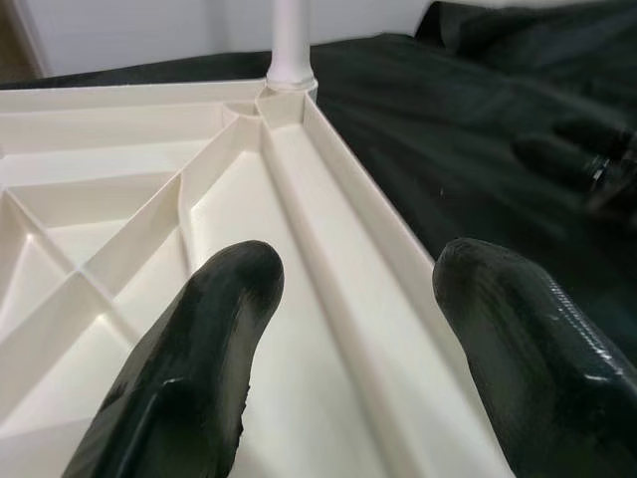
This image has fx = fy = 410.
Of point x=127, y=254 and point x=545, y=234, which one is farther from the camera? Point x=545, y=234
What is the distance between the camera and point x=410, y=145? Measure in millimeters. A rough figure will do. Approximately 375 mm
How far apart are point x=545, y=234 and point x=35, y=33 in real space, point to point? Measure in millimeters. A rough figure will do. Approximately 589 mm
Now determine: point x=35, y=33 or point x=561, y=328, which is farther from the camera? Point x=35, y=33
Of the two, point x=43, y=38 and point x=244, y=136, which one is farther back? Point x=43, y=38
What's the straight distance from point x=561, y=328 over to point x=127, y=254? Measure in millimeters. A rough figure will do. Approximately 190 mm
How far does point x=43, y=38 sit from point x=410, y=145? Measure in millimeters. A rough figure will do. Approximately 464 mm
